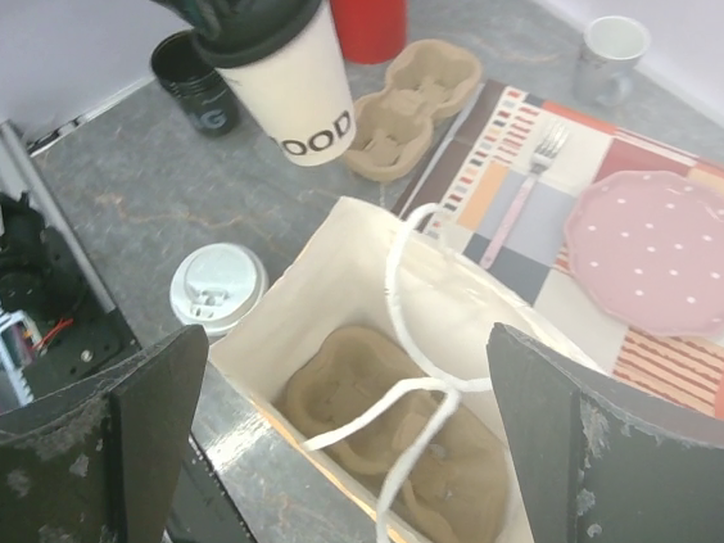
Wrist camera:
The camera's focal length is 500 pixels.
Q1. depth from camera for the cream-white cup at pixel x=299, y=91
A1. 12.6 inches

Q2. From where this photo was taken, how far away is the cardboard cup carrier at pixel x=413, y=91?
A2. 23.5 inches

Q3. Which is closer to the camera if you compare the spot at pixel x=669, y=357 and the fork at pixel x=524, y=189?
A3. The spot at pixel x=669, y=357

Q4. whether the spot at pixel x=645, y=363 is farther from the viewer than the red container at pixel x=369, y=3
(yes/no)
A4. No

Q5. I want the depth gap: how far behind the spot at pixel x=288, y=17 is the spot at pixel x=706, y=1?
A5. 11.6 inches

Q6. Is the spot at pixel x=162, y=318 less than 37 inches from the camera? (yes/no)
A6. Yes

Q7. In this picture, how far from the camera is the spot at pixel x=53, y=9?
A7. 24.8 inches

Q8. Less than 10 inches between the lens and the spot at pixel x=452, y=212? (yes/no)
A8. No

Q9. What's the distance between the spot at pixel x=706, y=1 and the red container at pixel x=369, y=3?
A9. 15.4 inches

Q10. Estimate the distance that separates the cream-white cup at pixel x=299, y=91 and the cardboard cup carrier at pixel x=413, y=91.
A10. 12.2 inches

